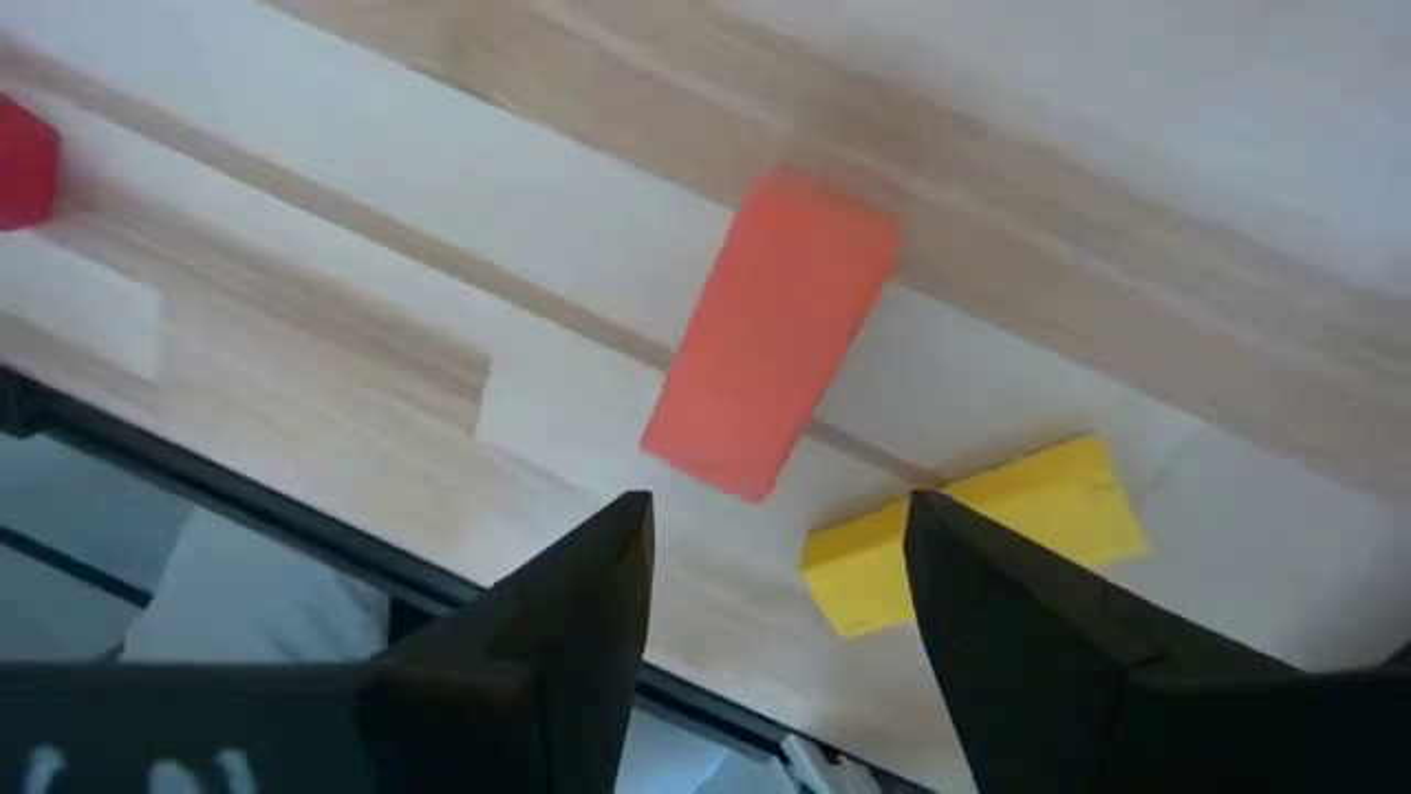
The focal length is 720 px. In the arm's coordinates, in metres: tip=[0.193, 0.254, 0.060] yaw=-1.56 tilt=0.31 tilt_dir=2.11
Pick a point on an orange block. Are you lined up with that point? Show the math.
Orange block: pixel (810, 250)
Where the gripper would land: (819, 402)
Error right in the image ≈ -0.004 m
Error up in the image ≈ 0.030 m
Image right, in the arm's axes = (cos(yaw), sin(yaw)) = (cos(-1.56), sin(-1.56)) = (0.011, -1.000)
Image up, in the arm's axes = (-sin(yaw), cos(yaw)) = (1.000, 0.011)
Move = error right × image right + error up × image up = -0.004 × (0.011, -1.000) + 0.030 × (1.000, 0.011) = (0.030, 0.004) m
New position = tip + move = (0.193, 0.254) + (0.030, 0.004) = (0.223, 0.258) m
Distance to move = √(0.030² + 0.004²) = 0.030 m
Lined up (within 0.02 m)? 0.030 ≥ 0.02, so no
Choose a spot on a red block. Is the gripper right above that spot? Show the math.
Red block: pixel (27, 135)
Where the gripper would land: (819, 402)
Error right in the image ≈ -0.192 m
Error up in the image ≈ 0.041 m
Image right, in the arm's axes = (cos(yaw), sin(yaw)) = (cos(-1.56), sin(-1.56)) = (0.011, -1.000)
Image up, in the arm's axes = (-sin(yaw), cos(yaw)) = (1.000, 0.011)
Move = error right × image right + error up × image up = -0.192 × (0.011, -1.000) + 0.041 × (1.000, 0.011) = (0.039, 0.192) m
New position = tip + move = (0.193, 0.254) + (0.039, 0.192) = (0.232, 0.446) m
Distance to move = √(0.039² + 0.192²) = 0.196 m
Lined up (within 0.02 m)? 0.196 ≥ 0.02, so no
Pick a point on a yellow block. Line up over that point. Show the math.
Yellow block: pixel (1050, 495)
Where the gripper would land: (819, 402)
Error right in the image ≈ 0.053 m
Error up in the image ≈ -0.029 m
Image right, in the arm's axes = (cos(yaw), sin(yaw)) = (cos(-1.56), sin(-1.56)) = (0.011, -1.000)
Image up, in the arm's axes = (-sin(yaw), cos(yaw)) = (1.000, 0.011)
Move = error right × image right + error up × image up = 0.053 × (0.011, -1.000) + (-0.029) × (1.000, 0.011) = (-0.028, -0.053) m
New position = tip + move = (0.193, 0.254) + (-0.028, -0.053) = (0.165, 0.201) m
Distance to move = √((-0.028)² + (-0.053)²) = 0.060 m
Lined up already (within 0.02 m)? 0.060 ≥ 0.02, so no
